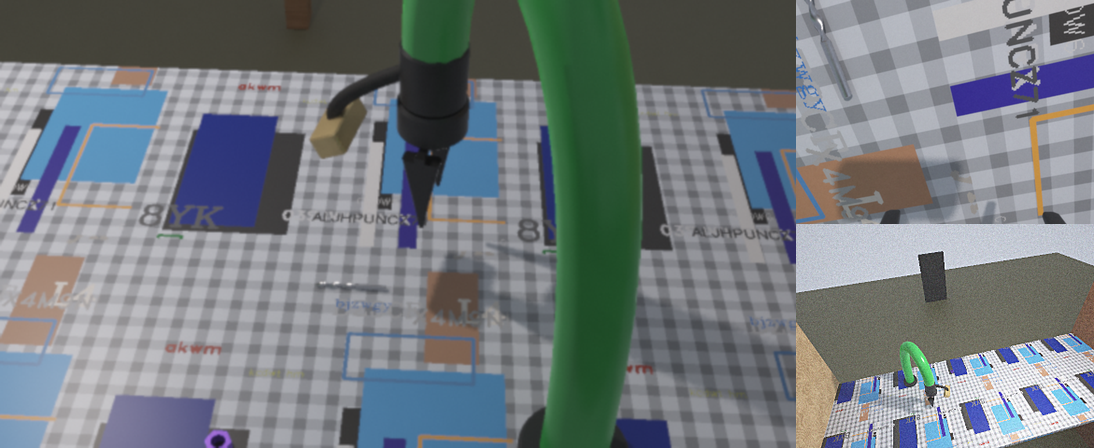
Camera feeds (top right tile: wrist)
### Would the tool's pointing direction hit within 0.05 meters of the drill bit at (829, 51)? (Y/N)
N

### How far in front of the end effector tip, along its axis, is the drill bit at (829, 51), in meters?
Roughly 0.06 meters

